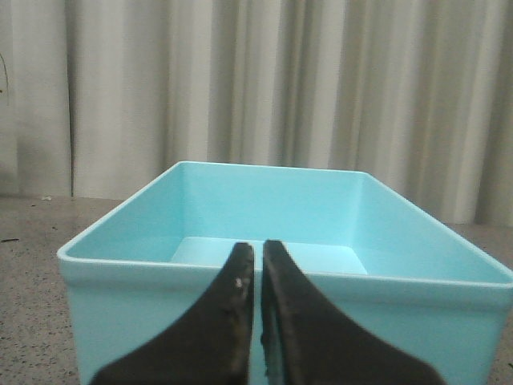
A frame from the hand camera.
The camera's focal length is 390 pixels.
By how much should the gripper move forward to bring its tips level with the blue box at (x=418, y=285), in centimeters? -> About 6.7 cm
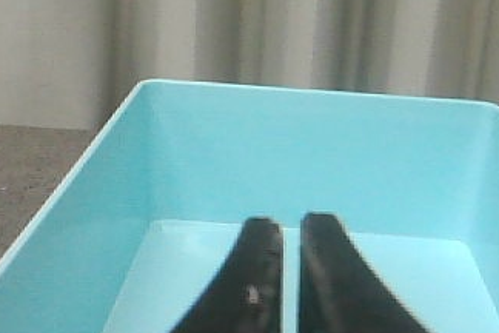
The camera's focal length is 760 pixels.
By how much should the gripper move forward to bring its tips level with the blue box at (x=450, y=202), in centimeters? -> About 35.8 cm
